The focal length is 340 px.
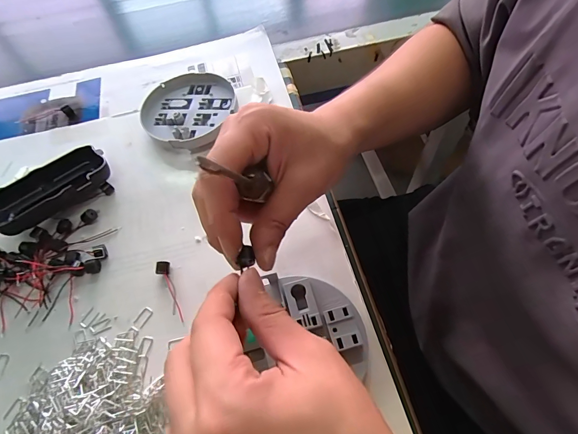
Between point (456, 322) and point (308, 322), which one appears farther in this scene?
point (456, 322)

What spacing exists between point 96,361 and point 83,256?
93 mm

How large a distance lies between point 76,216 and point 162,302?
13.0cm

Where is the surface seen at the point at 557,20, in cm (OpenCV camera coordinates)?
(15.9, -11.7, 20.4)

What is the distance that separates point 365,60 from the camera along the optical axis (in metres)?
0.459

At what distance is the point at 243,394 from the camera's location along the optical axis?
0.412ft

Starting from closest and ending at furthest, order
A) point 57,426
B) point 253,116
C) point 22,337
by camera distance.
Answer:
point 253,116 < point 57,426 < point 22,337

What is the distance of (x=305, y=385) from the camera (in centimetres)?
14.0

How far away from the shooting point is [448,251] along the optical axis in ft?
1.099

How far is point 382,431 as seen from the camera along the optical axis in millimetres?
139

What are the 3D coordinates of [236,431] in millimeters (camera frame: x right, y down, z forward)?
(-18, 74, 118)

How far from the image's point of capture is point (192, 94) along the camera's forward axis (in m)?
0.395

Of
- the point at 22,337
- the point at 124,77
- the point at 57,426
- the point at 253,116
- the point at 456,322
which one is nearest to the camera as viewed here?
the point at 253,116

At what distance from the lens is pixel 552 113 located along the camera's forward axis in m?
0.207

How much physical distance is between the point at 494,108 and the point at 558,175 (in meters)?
0.085

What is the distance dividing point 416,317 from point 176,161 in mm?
322

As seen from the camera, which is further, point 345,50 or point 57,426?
point 345,50

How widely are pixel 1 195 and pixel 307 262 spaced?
291 millimetres

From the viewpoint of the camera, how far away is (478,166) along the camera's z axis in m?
0.283

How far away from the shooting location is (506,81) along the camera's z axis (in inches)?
9.78

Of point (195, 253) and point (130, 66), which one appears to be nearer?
point (195, 253)

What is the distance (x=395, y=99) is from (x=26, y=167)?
1.226 feet

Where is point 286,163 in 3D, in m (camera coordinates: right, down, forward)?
(-0.001, -0.032, 0.206)
